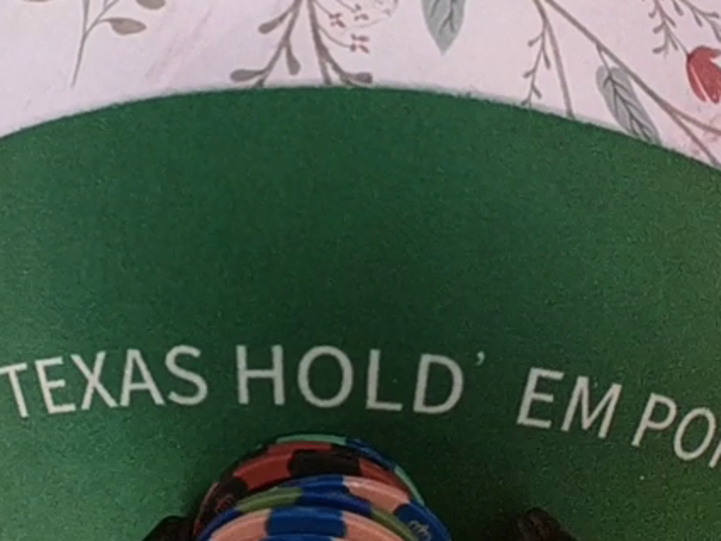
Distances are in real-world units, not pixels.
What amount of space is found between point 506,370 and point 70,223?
80mm

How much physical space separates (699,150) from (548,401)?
0.055m

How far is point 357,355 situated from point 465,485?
0.030 m

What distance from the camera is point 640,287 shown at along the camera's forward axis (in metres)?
0.094

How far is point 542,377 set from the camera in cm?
9.5

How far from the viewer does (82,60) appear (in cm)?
9.4

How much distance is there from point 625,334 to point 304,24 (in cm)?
7.8

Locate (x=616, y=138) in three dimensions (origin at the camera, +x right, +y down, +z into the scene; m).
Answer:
(0.045, -0.023, 0.093)

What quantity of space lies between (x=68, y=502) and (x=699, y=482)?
0.123m

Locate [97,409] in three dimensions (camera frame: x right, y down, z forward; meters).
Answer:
(-0.047, 0.025, 0.095)

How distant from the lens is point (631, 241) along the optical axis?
0.308 ft

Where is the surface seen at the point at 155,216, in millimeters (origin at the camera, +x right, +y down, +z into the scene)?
(-35, -9, 94)

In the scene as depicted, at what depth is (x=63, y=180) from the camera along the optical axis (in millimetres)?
93

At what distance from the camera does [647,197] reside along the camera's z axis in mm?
93

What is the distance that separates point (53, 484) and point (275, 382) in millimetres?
50

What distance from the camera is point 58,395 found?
9.5cm

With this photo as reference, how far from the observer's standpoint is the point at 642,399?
3.75 inches

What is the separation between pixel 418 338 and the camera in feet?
0.310
